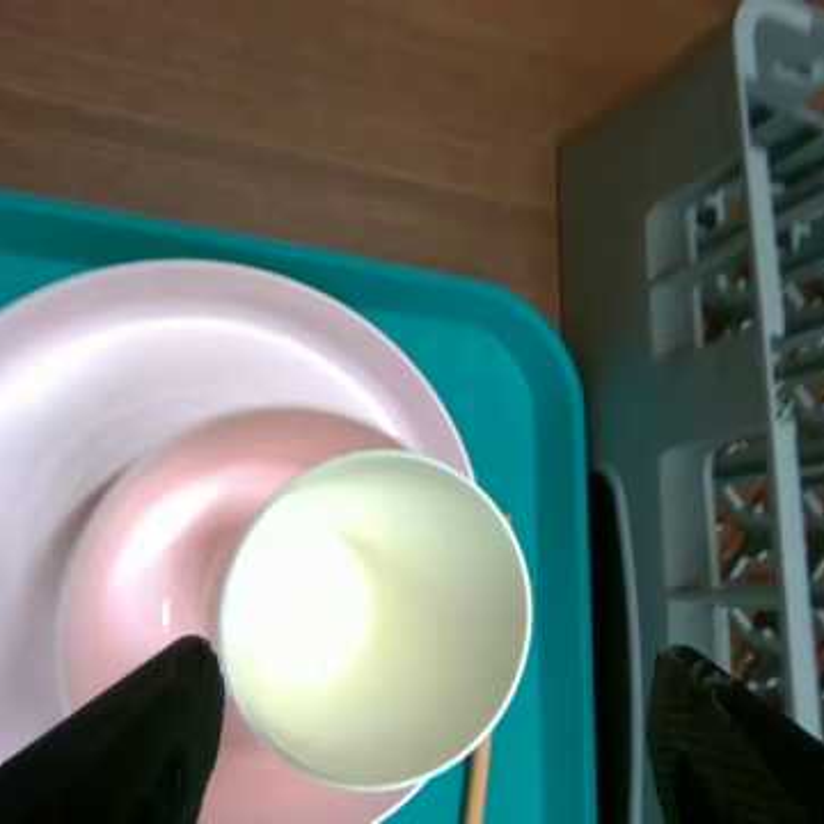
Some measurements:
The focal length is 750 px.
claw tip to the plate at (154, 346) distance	183 millimeters
